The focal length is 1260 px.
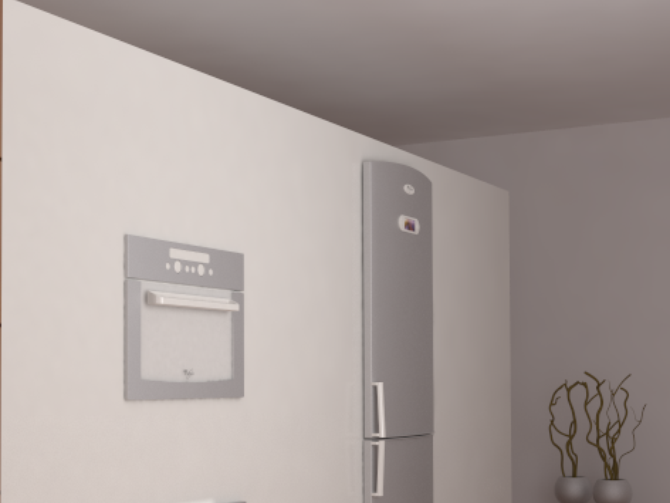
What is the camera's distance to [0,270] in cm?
300

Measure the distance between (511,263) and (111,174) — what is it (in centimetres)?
428

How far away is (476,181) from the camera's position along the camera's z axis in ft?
19.4

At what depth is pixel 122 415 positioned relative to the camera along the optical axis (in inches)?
134

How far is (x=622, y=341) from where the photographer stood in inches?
277

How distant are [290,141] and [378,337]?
88 cm

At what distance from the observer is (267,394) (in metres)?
4.10

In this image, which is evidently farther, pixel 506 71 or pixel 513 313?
pixel 513 313

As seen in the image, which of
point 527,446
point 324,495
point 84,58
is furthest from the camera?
point 527,446

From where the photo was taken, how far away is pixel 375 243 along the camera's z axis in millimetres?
4791

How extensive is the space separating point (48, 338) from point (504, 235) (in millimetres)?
3467

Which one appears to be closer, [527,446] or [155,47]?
[155,47]

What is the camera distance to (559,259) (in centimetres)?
724

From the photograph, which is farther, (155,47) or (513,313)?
(513,313)

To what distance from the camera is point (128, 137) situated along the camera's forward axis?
350 cm

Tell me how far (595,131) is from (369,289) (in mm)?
2913

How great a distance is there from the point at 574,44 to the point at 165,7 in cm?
178

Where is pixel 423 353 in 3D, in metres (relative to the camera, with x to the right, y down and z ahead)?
(0.36, 0.41, 5.11)

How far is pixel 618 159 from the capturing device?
23.4 feet

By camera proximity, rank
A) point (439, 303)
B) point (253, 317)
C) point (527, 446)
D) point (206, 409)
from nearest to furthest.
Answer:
point (206, 409) < point (253, 317) < point (439, 303) < point (527, 446)

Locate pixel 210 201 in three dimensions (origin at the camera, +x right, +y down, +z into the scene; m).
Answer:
(-0.38, -0.15, 3.86)

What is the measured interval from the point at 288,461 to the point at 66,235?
1.34 metres

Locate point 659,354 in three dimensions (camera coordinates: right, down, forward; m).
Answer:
(1.77, 0.57, 6.93)
